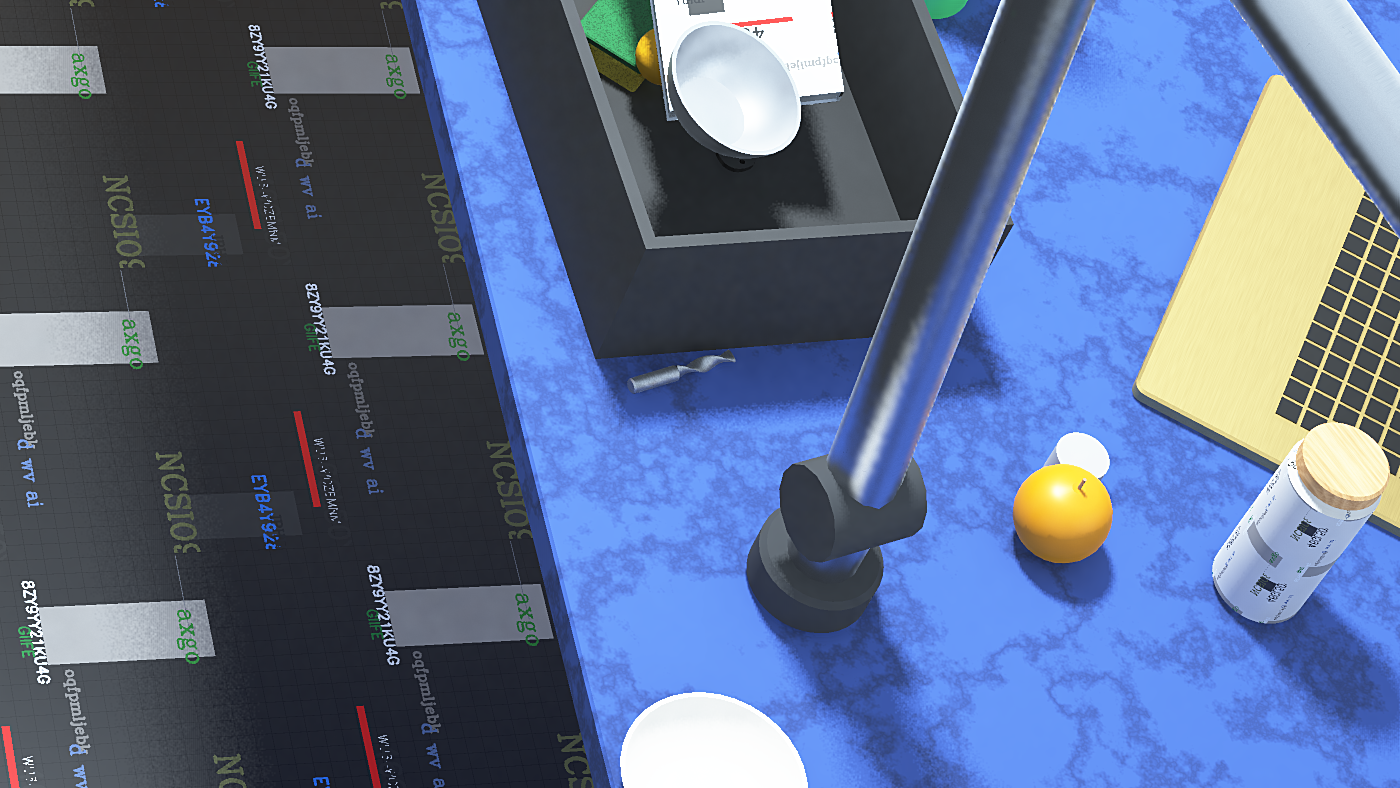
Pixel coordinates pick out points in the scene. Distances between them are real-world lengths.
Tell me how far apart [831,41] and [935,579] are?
372mm

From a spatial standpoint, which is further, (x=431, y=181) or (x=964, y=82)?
(x=431, y=181)

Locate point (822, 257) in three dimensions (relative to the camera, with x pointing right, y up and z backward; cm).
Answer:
(7.9, 8.8, -262.3)

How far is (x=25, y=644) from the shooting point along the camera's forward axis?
344.9cm

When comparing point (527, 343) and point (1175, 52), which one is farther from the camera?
point (1175, 52)

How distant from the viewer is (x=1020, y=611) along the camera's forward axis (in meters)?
2.63

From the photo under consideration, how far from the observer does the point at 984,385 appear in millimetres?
2730

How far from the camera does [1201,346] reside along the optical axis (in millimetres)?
2791

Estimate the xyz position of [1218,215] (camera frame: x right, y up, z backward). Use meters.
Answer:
(0.364, 0.125, -2.867)

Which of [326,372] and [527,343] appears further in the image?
[326,372]

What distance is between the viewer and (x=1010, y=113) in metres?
2.25

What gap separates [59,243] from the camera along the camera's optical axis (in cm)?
370.1

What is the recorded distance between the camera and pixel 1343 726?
265.2 cm

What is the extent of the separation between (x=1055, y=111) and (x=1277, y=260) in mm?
190

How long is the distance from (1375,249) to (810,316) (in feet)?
1.51

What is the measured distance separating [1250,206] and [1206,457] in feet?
0.73

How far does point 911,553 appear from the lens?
8.631 feet
